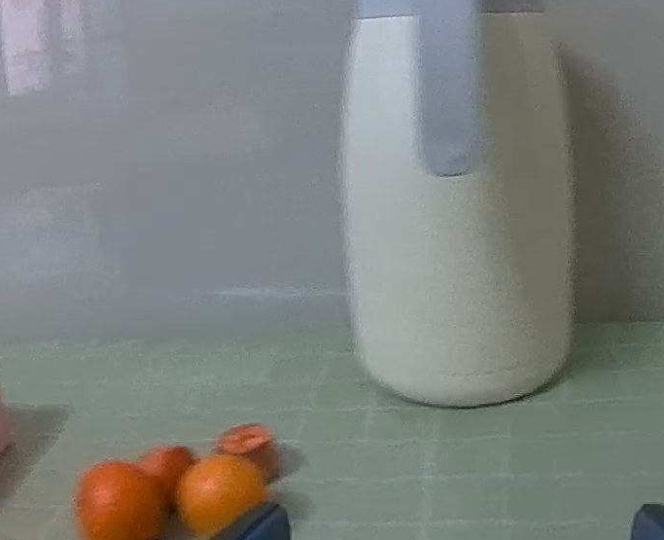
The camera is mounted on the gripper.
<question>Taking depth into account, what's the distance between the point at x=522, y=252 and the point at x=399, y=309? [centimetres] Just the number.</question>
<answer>7.2</answer>
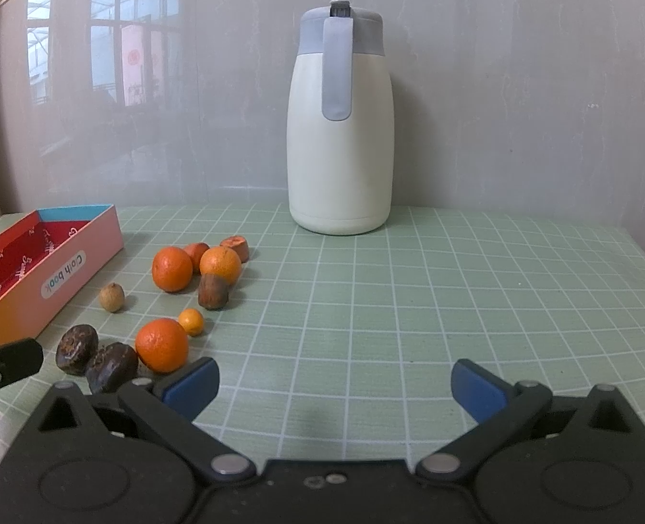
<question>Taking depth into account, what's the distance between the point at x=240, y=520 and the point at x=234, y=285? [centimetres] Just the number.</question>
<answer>30.0</answer>
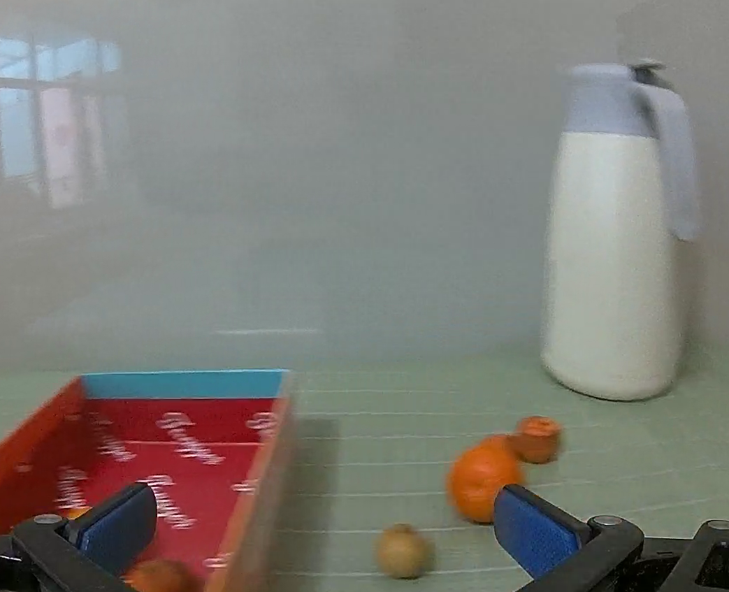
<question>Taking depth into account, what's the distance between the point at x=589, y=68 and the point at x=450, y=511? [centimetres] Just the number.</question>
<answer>32.9</answer>
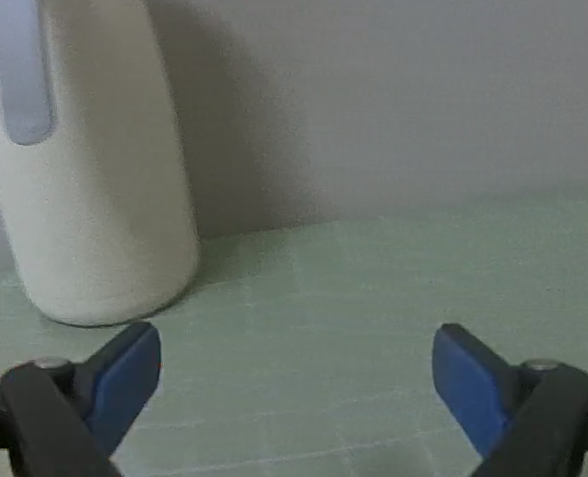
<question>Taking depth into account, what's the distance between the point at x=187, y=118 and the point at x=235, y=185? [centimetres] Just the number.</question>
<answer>6.6</answer>
